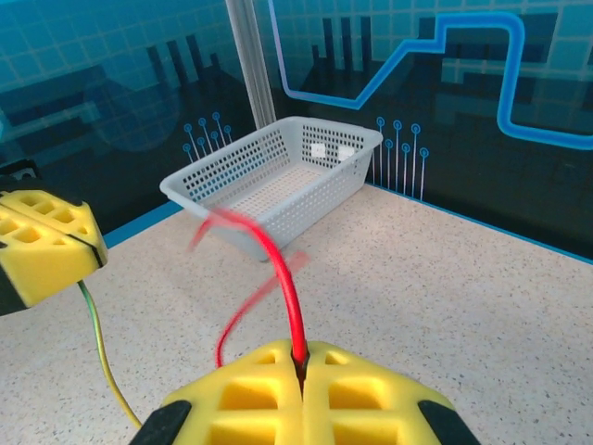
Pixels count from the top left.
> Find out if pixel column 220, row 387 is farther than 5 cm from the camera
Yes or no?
Yes
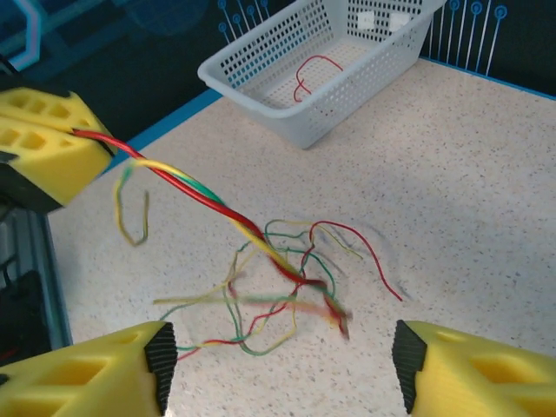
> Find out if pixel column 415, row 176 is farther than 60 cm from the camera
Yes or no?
No
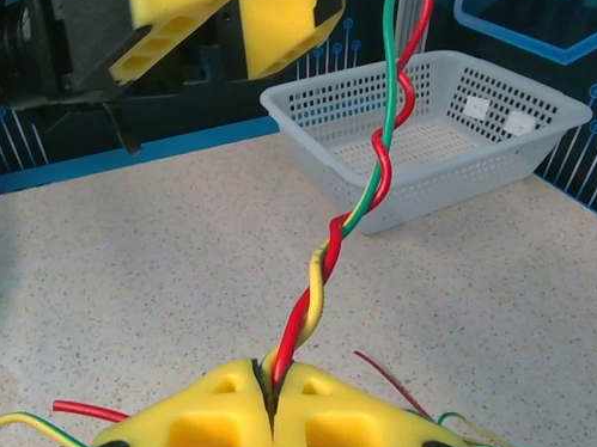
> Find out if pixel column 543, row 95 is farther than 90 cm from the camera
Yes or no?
No
